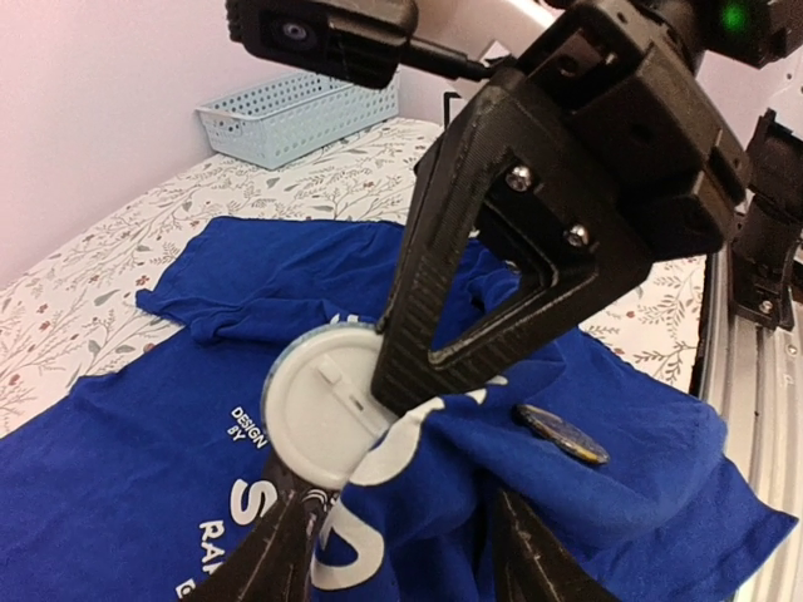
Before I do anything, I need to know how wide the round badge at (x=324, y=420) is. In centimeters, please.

3.1 cm

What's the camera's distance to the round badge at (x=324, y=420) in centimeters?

9.9 cm

